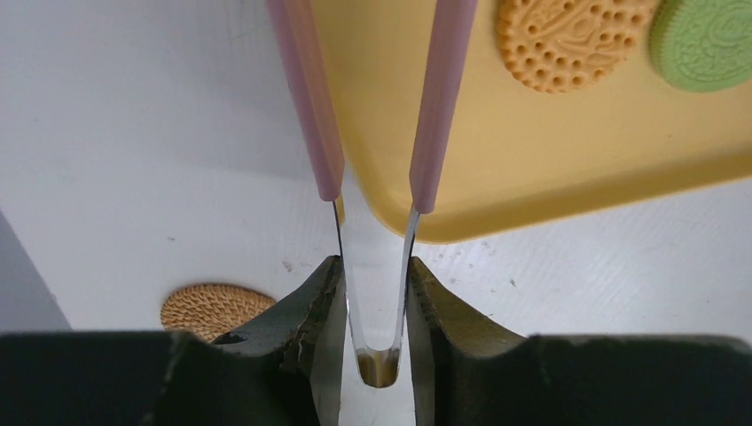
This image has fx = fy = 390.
Q: What's the approach-axis offset to the tray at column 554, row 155 from the fingertips (meters)? Leave out the unit.
A: 0.048
Q: gripper has to go left to reach the tray? Yes or no?
A: No
